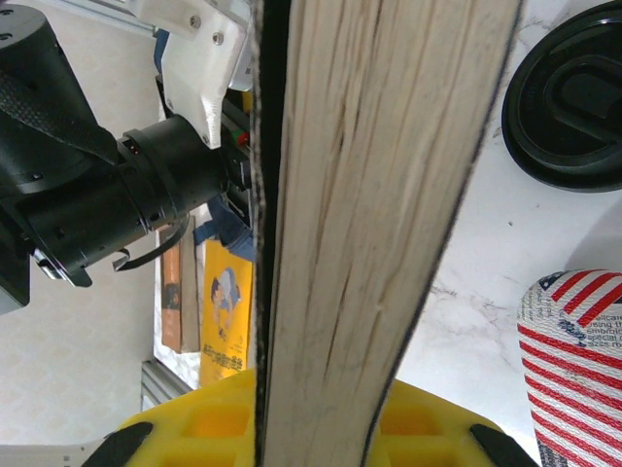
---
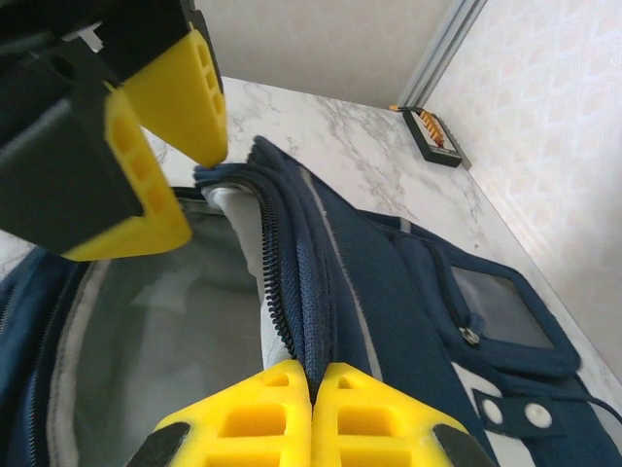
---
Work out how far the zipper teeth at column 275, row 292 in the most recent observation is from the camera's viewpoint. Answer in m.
Roughly 0.096 m.

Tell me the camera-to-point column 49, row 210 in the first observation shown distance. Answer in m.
Roughly 0.191 m.

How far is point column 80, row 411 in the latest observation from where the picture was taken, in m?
Roughly 0.191 m.

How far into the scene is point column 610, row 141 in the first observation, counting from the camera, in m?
Roughly 0.168 m.

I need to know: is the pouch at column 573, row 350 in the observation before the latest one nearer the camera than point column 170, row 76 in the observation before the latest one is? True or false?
True.

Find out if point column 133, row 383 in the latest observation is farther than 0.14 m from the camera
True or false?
True.

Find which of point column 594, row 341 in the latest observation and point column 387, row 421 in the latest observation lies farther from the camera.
Point column 594, row 341 in the latest observation.

